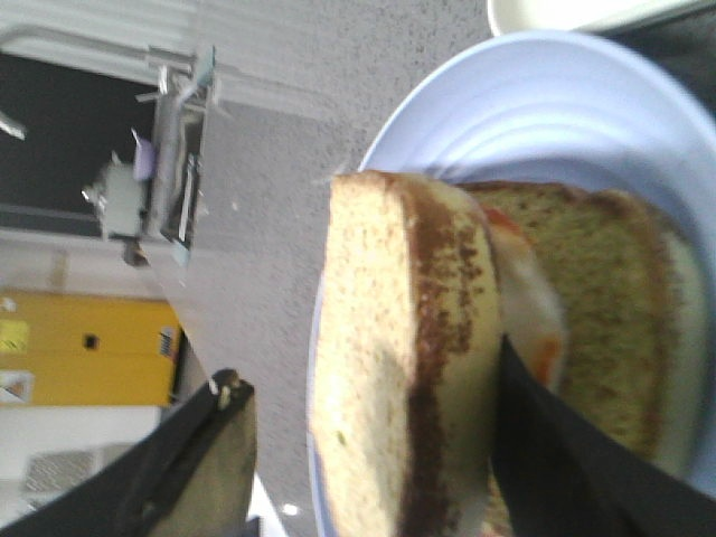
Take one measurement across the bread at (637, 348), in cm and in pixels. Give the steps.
True span ≈ 7.3 cm
Endpoints: (561, 185), (687, 455)
Span in the image = √((687 - 561)² + (455 - 185)²) = 298 px
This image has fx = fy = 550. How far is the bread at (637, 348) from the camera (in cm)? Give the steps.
Depth = focal length × true span / span in the image = 550 × 7.3 / 298 = 13.5 cm
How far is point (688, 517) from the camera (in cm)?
6.2
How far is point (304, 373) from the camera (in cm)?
37.4
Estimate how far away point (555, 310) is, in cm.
14.5
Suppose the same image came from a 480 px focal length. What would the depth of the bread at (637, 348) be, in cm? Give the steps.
Depth = focal length × true span / span in the image = 480 × 7.3 / 298 = 11.8 cm
